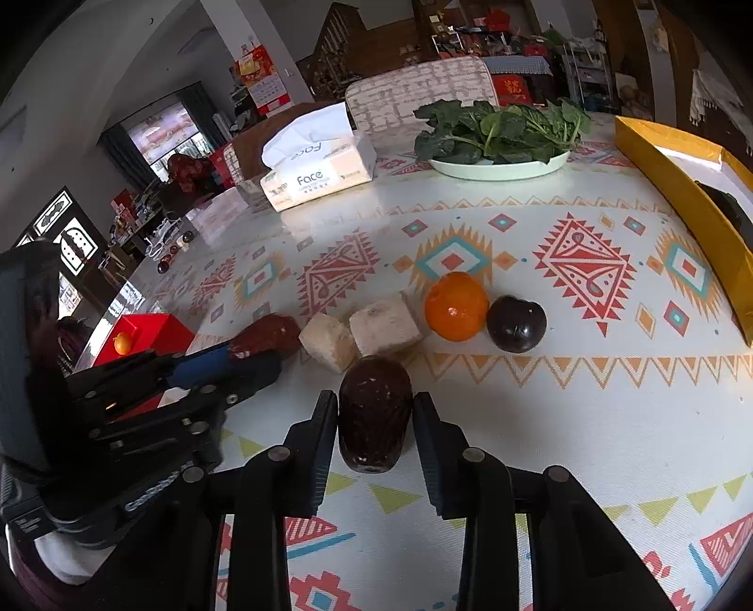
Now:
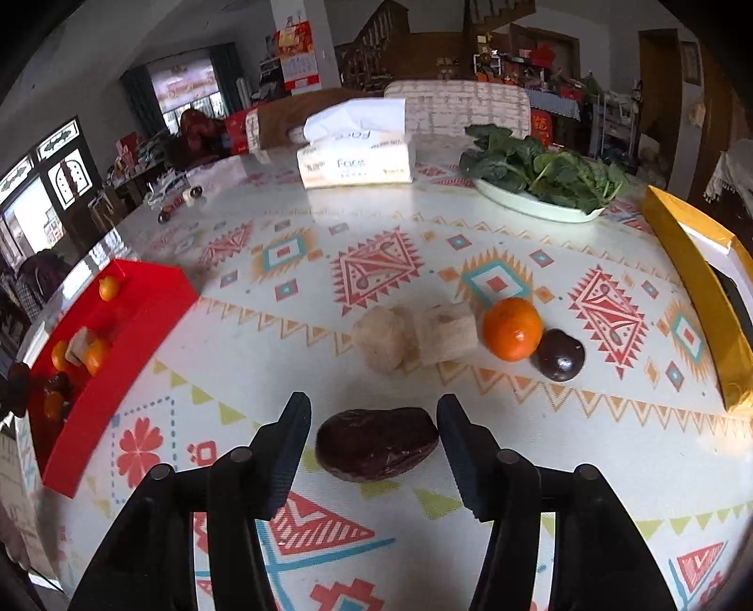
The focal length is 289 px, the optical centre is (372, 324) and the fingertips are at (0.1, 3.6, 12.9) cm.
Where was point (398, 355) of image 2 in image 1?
[344, 356]
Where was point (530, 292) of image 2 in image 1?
[489, 262]
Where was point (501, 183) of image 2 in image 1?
[452, 157]
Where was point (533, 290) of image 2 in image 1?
[492, 259]
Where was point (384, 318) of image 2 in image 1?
[322, 324]
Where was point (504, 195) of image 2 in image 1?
[458, 167]
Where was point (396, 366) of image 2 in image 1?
[347, 366]
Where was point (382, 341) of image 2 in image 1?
[321, 347]
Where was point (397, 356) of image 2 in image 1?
[344, 357]
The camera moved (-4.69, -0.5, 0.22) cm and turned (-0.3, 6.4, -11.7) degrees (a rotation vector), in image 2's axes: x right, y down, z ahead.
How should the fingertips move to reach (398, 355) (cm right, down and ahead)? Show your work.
Same point in image 1: (344, 356)
Lens distortion: small
Corrected for the turn = (344, 356) rotated by (0.3, -6.4, 11.7) degrees = (305, 345)
Parallax in x = 305 − 398 = -93 px
Pixels from centre = 305 − 372 = -67 px
Depth = (focal length × move right − pixels from centre × move ahead) / parallax = (289 × (-4.69) − (-67) × 0.22) / (-93) = (-1355.41 − (-14.74)) / (-93) = -1340.67 / (-93) = 14.4 cm
Right of the camera = (x − centre x) × depth / focal length = (398 − 372) × 14.4 / 289 = 1.3 cm
Down from the camera = (y − centre y) × depth / focal length = (355 − 324) × 14.4 / 289 = 1.5 cm
From the fingertips = (right, down, depth) − fingertips = (1.3, 1.5, 14.4) − (0.1, 3.6, 12.9) = (1.2, -2.1, 1.5) cm
Between the fingers? no
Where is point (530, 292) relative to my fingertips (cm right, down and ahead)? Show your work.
Same point in image 1: (489, 262)
Lens distortion: too large to triangulate
Estimated depth ≈ 17.7 cm
Right of the camera ≈ 10.9 cm
Down from the camera ≈ -2.2 cm
From the fingertips = (right, down, depth) − fingertips = (10.9, -2.2, 17.7) − (0.1, 3.6, 12.9) = (10.8, -5.8, 4.8) cm
Between the fingers? no
